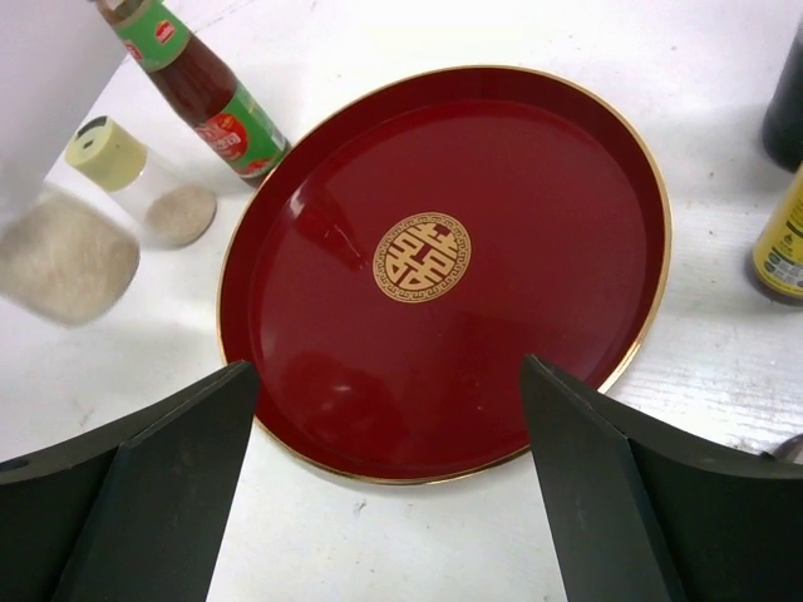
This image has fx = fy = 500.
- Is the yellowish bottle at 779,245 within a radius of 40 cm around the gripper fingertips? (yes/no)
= Yes
